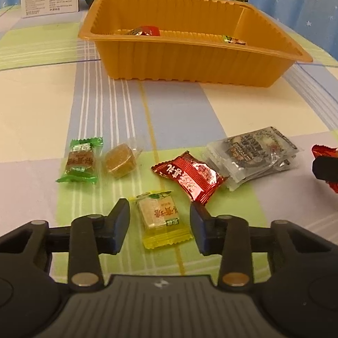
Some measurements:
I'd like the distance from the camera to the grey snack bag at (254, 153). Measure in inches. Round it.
around 8 inches
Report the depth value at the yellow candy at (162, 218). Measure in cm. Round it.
around 16 centimeters
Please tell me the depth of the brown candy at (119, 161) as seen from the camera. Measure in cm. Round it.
around 19 centimeters
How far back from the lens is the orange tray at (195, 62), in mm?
around 264 millimeters
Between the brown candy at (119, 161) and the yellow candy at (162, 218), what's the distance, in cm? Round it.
around 5 centimeters
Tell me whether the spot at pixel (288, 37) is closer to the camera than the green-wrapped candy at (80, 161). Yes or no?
no
